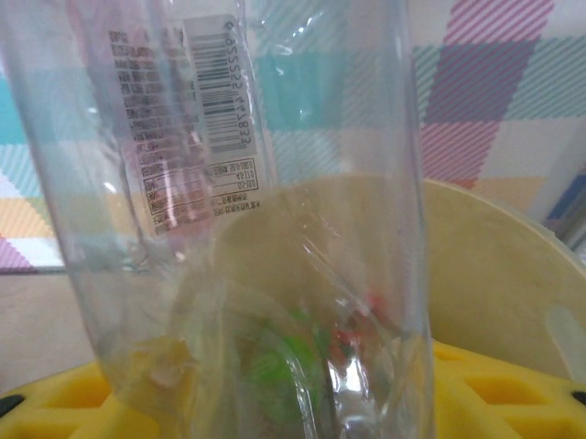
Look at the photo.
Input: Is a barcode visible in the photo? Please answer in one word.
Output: Yes
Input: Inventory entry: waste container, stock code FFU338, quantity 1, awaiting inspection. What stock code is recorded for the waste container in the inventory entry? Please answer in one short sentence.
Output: The recorded stock code is FFU338.
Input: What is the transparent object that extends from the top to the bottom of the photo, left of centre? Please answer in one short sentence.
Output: It is a clear plastic package or wrapper.
Input: Farther one, the point at column 14, row 150 or the point at column 559, row 267? Return JSON.
Output: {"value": "point at column 14, row 150"}
Input: Camera-to-point at column 482, row 175 range, in centimeters? Return JSON.
Output: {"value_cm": 45.9}
Input: In terms of distance to the camera, which is greater: the bin at column 485, row 274 or the point at column 531, row 44? Return JSON.
Output: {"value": "point at column 531, row 44"}
Input: What's the straight distance from the bin at column 485, row 274 over to the point at column 417, row 26, in centimeters? Return JSON.
Output: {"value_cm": 22.5}
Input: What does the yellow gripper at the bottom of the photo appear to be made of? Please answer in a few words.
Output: Moulded plastic or rubber.
